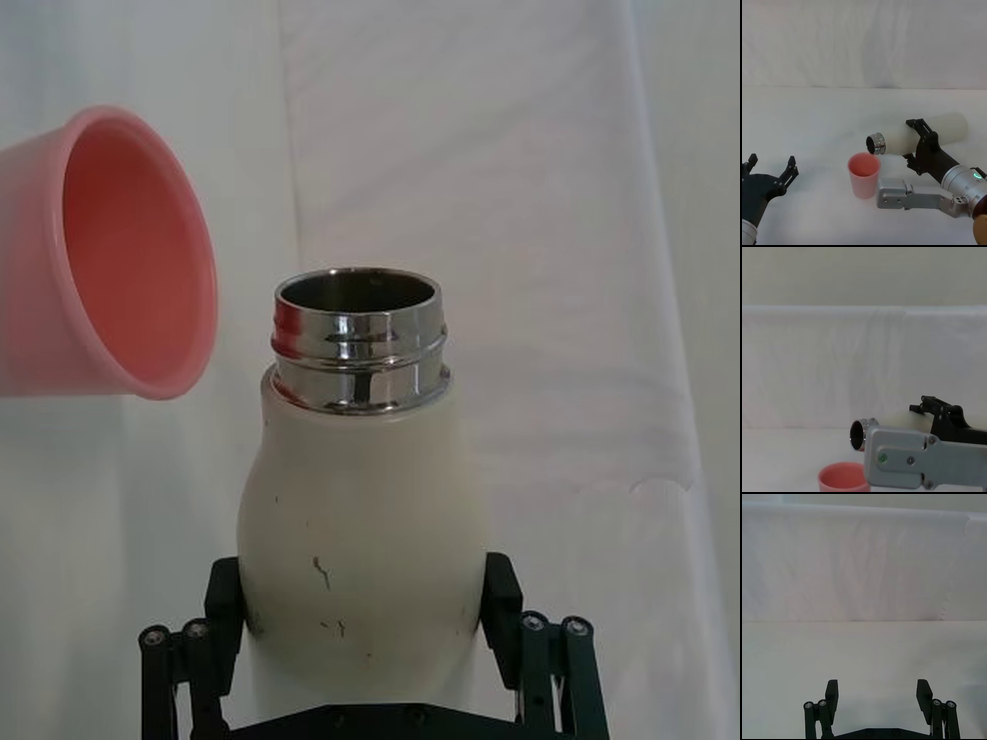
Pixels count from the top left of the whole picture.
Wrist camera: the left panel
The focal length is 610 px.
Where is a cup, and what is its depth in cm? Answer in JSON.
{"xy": [56, 270], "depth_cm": 11.1}
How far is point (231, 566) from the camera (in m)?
0.163
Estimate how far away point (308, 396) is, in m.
0.130
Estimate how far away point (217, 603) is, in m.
0.153
